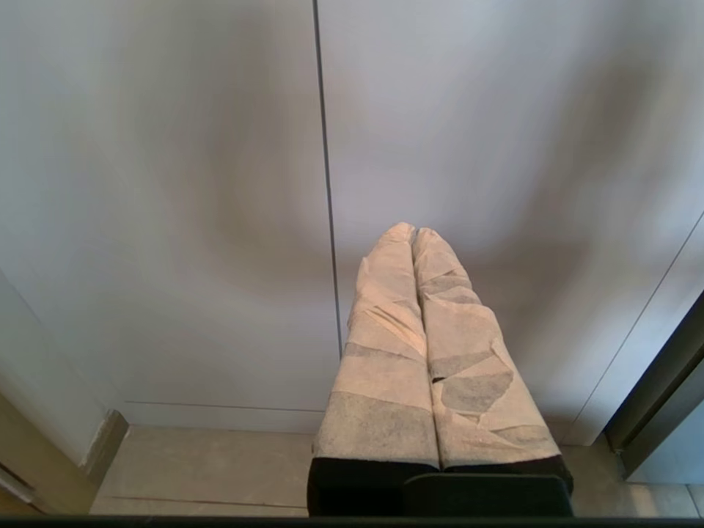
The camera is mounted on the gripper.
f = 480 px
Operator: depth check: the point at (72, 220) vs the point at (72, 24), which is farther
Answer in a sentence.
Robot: In this photo, of the point at (72, 220) and the point at (72, 24), the more distant one is the point at (72, 220).
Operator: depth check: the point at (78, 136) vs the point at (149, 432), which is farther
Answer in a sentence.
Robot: In this photo, of the point at (78, 136) and the point at (149, 432), the more distant one is the point at (149, 432).
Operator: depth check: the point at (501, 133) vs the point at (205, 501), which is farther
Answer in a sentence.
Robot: In this photo, of the point at (501, 133) and the point at (205, 501), the more distant one is the point at (205, 501).
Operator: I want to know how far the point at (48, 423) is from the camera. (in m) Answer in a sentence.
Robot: Along the camera's viewing axis, the point at (48, 423) is 0.839 m out.
